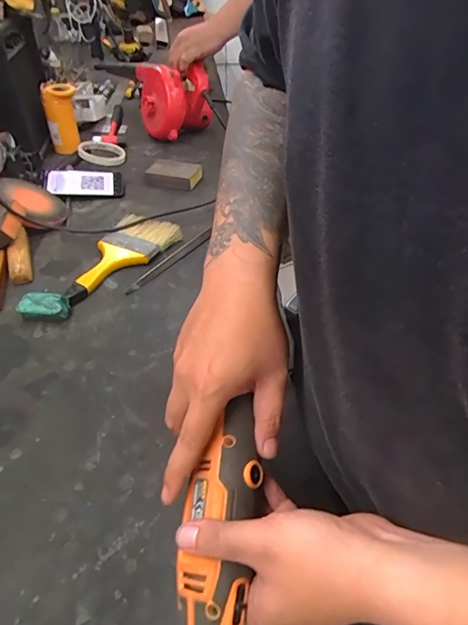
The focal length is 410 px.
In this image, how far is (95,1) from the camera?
4.757 feet

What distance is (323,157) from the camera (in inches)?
7.80

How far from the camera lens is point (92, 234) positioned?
717mm

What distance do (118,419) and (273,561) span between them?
10.89 inches

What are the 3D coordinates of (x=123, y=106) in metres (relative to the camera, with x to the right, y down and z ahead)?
(-0.321, -0.597, 1.188)

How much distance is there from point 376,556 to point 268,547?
6.0 centimetres

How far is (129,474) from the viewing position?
415 mm

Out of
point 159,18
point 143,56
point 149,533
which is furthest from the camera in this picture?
point 159,18

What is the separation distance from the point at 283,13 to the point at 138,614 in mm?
444

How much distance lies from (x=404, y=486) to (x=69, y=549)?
30.5 cm

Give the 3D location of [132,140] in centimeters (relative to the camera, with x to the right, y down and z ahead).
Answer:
(-26.1, -44.0, 105.0)

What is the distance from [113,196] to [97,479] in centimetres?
59.5

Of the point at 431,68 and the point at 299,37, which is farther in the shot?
the point at 299,37

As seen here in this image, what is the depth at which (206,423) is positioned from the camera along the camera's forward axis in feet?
0.924

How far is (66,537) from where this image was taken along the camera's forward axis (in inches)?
14.74

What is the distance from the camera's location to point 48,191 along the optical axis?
31.72 inches

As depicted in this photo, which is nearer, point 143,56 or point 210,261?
point 210,261

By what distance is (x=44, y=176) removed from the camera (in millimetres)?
818

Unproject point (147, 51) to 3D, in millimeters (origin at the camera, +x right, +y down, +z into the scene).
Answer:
(-342, -1029, 1617)

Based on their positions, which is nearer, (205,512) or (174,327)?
(205,512)

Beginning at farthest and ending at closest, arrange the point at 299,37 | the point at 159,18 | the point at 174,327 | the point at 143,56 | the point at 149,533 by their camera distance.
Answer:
the point at 159,18, the point at 143,56, the point at 174,327, the point at 149,533, the point at 299,37

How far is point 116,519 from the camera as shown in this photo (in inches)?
15.21

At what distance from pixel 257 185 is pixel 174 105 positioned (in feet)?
2.524
